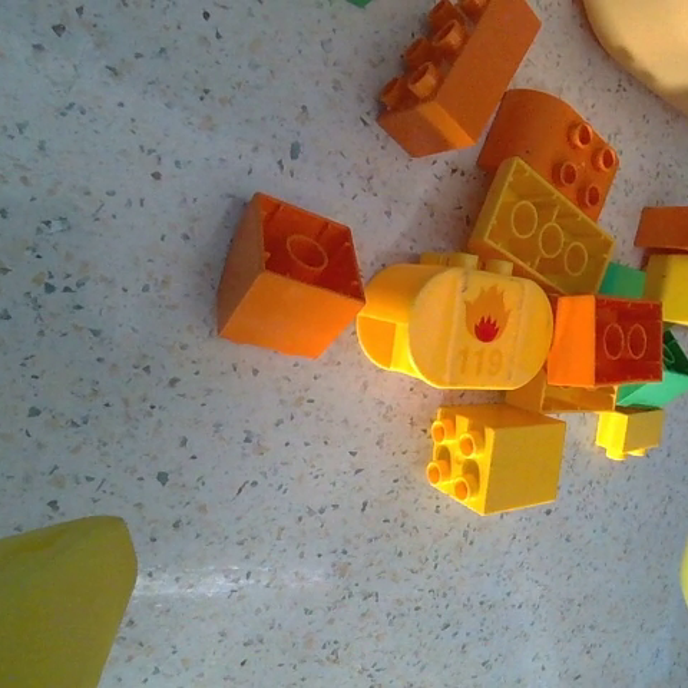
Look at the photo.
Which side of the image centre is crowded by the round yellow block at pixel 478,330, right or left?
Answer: right
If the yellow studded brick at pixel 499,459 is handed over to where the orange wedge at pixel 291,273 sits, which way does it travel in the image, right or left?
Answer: left
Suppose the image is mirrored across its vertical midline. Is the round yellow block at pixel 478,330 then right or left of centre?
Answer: left
